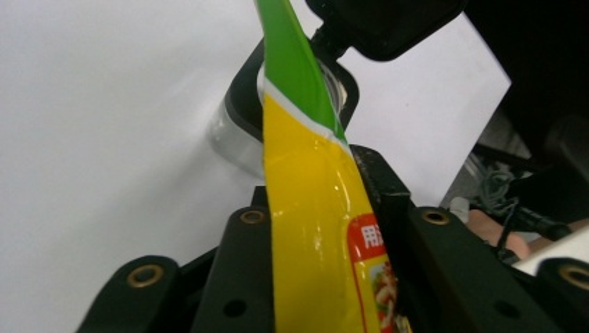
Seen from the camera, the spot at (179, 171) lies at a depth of 22.2 cm.
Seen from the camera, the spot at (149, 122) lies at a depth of 21.9 cm.
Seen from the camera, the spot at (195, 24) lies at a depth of 24.8 cm.
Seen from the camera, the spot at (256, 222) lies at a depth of 7.5 cm.
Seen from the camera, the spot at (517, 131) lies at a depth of 130.8 cm.
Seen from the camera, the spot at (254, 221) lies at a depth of 7.6 cm.
